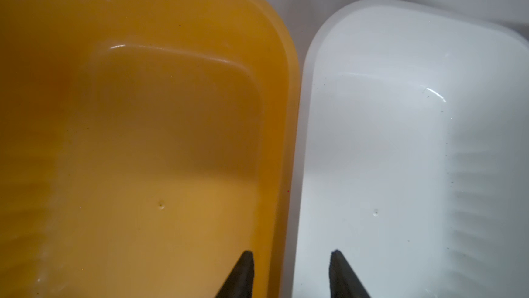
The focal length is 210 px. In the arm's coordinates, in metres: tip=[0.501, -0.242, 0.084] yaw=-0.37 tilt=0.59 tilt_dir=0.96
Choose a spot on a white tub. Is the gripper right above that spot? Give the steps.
White tub: pixel (428, 187)
Going straight down, the gripper lands at: (288, 259)
Offset right in the image ≈ 0.132 m
Offset up in the image ≈ 0.023 m
Image right, in the arm's axes = (cos(yaw), sin(yaw)) = (cos(-0.37), sin(-0.37)) = (0.932, -0.362)
Image up, in the arm's axes = (-sin(yaw), cos(yaw)) = (0.362, 0.932)
Move = offset right × image right + offset up × image up = 0.132 × (0.932, -0.362) + 0.023 × (0.362, 0.932) = (0.131, -0.026) m
Target = tip + move = (0.501, -0.242) + (0.131, -0.026) = (0.632, -0.268) m
Distance to move = √(0.131² + (-0.026)²) = 0.134 m
Lined up (within 0.02 m)? 0.134 ≥ 0.02, so no
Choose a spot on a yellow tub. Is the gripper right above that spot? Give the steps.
Yellow tub: pixel (150, 74)
Going straight down, the gripper lands at: (288, 259)
Offset right in the image ≈ -0.093 m
Offset up in the image ≈ 0.104 m
Image right, in the arm's axes = (cos(yaw), sin(yaw)) = (cos(-0.37), sin(-0.37)) = (0.932, -0.362)
Image up, in the arm's axes = (-sin(yaw), cos(yaw)) = (0.362, 0.932)
Move = offset right × image right + offset up × image up = -0.093 × (0.932, -0.362) + 0.104 × (0.362, 0.932) = (-0.049, 0.131) m
Target = tip + move = (0.501, -0.242) + (-0.049, 0.131) = (0.452, -0.111) m
Distance to move = √((-0.049)² + 0.131²) = 0.140 m
Lined up (within 0.02 m)? 0.140 ≥ 0.02, so no
